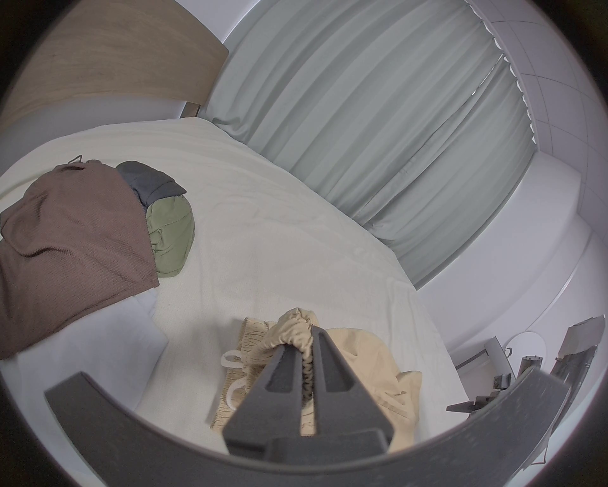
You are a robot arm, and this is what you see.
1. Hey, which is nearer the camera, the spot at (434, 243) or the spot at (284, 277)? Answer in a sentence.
When the spot at (434, 243) and the spot at (284, 277) are compared by distance to the camera, the closer is the spot at (284, 277).
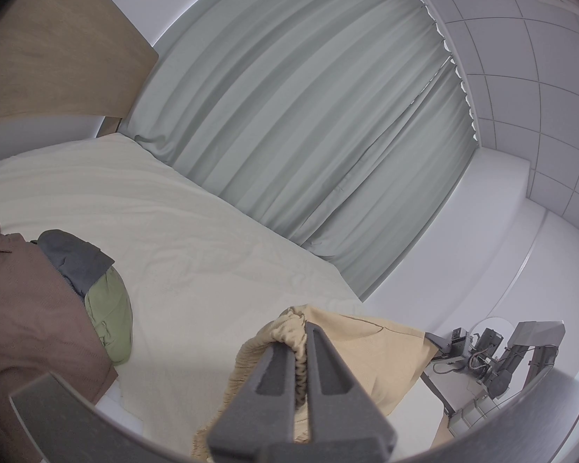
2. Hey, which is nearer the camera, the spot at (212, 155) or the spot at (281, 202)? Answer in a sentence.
When the spot at (212, 155) and the spot at (281, 202) are compared by distance to the camera, the closer is the spot at (212, 155).
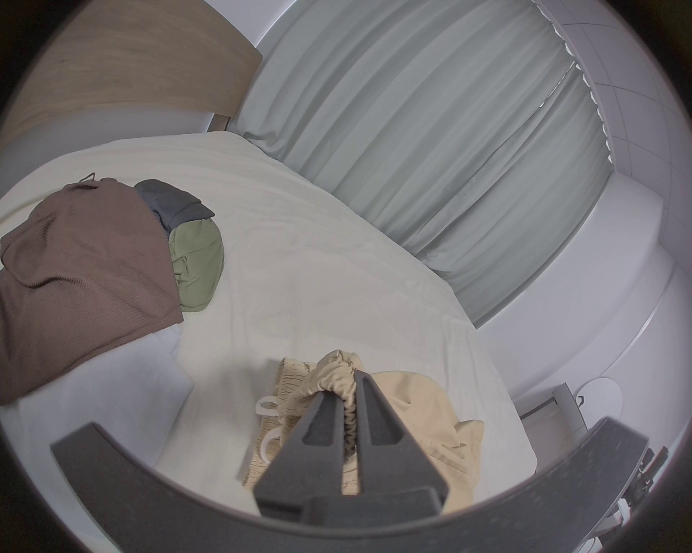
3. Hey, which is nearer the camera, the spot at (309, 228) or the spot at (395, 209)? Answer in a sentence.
When the spot at (309, 228) and the spot at (395, 209) are compared by distance to the camera, the closer is the spot at (309, 228).
